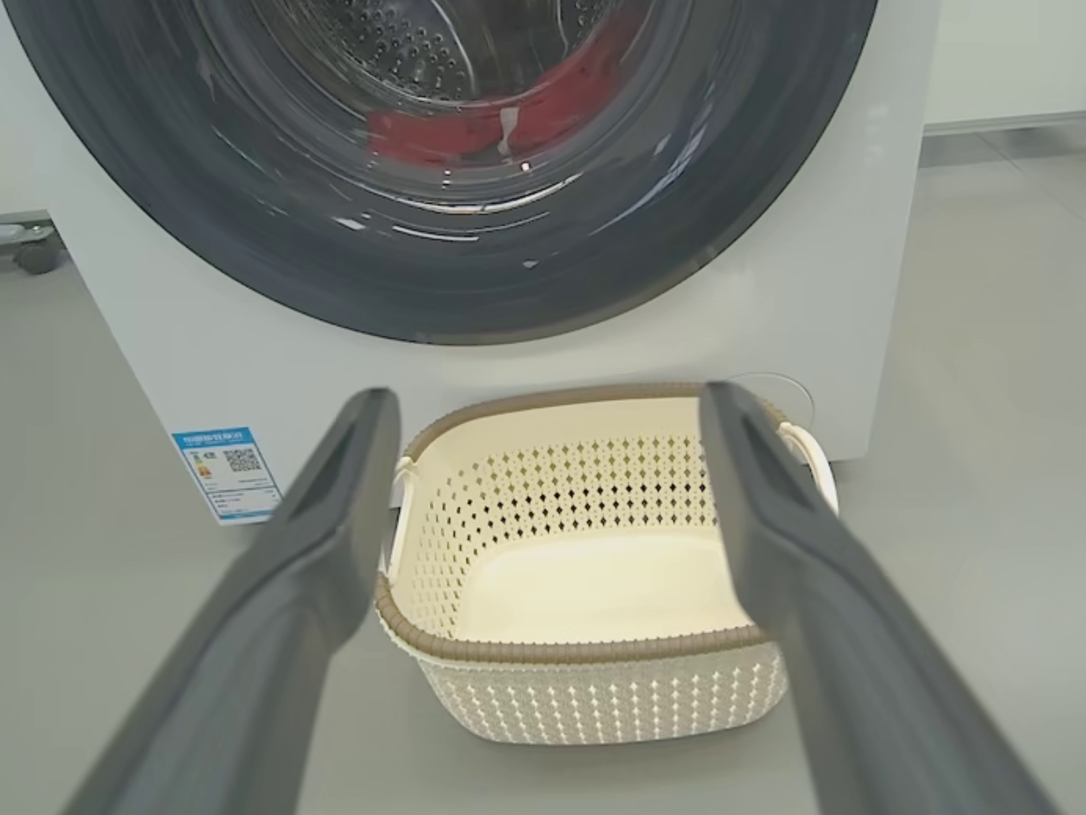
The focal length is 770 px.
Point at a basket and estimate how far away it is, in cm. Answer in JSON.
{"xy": [615, 704], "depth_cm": 41.2}
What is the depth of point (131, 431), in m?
0.726
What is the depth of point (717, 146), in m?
0.441
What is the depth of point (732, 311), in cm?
54.1
